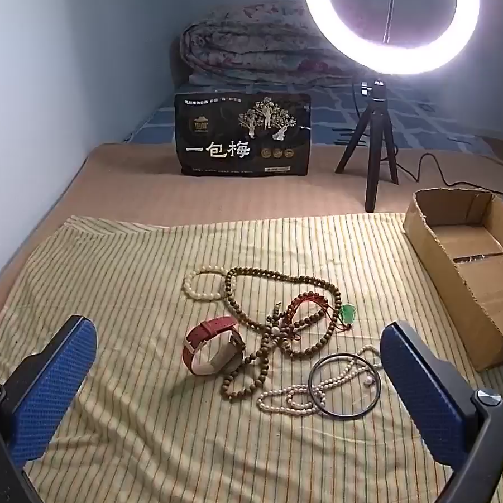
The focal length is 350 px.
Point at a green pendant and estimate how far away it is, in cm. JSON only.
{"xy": [347, 314], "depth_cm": 35.1}
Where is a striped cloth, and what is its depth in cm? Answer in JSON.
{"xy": [177, 473], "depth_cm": 22.7}
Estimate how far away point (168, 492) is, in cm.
21.0
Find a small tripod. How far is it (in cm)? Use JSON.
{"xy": [375, 127], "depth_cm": 49.1}
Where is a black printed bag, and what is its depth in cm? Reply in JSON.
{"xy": [244, 136], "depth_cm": 58.2}
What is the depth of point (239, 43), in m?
1.124
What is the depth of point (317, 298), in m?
0.372
